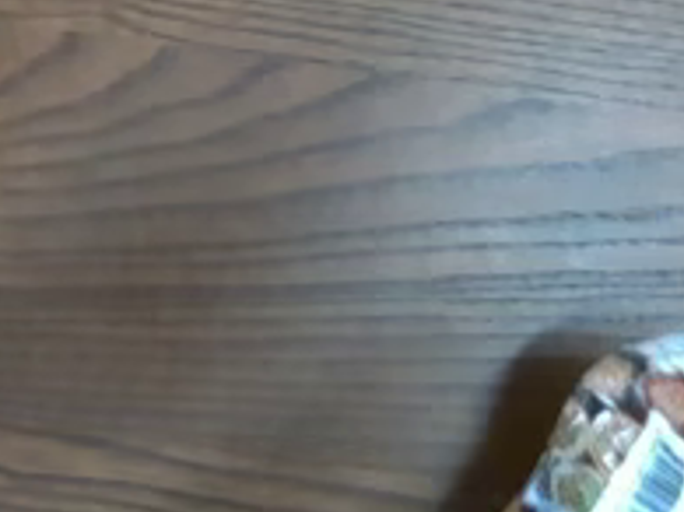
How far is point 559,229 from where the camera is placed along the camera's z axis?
34.8 centimetres

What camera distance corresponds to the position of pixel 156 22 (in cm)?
35.2

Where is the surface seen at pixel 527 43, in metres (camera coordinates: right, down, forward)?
(0.058, -0.066, 0.349)

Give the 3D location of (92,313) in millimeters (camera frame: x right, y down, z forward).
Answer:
(-75, 17, 351)

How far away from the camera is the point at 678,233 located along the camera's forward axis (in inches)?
13.65

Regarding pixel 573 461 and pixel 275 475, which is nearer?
pixel 573 461

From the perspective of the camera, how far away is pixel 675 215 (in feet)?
1.137

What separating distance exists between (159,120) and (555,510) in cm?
16.4

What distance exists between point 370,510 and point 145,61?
6.01 inches

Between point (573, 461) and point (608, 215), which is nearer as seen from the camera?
point (573, 461)

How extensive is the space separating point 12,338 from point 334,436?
102mm

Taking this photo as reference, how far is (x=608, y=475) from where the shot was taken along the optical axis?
0.316 m

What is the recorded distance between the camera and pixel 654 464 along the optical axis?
0.313m

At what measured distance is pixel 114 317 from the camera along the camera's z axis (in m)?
0.351

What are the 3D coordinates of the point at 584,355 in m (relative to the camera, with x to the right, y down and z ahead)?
(0.074, 0.030, 0.346)

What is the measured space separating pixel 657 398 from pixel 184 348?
0.459 ft

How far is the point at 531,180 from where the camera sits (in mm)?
348

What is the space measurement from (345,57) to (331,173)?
0.036m

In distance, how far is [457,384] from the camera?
348mm

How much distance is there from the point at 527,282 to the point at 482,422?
0.044 meters
